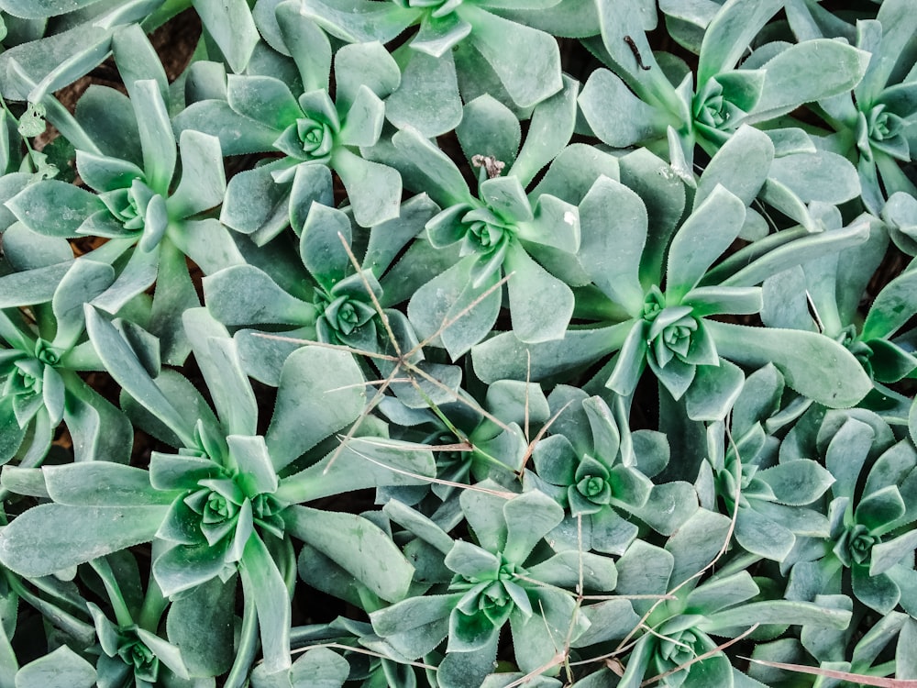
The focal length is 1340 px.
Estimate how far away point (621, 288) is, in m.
0.47
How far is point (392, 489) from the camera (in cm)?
47.9
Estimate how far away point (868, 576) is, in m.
0.49
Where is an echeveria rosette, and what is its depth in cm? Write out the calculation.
Pixel: (689, 289)
Opposite edges: (471, 352), (867, 234)
Size in pixels = √((867 − 471)² + (352 − 234)²) = 413 px
Real size ≈ 14.5 cm
Depth = focal length × real size / size in pixels = 1340 × 14.5 / 413 = 47.0 cm
